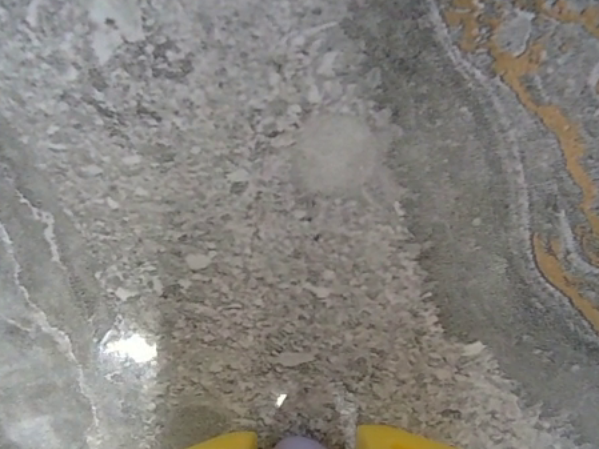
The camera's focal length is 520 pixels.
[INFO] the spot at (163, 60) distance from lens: 0.073 m
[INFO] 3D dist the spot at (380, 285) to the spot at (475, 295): 0.015 m
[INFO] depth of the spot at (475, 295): 0.081 m
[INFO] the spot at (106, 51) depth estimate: 0.073 m
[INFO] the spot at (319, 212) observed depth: 0.079 m
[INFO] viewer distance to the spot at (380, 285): 0.082 m
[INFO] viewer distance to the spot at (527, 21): 0.070 m
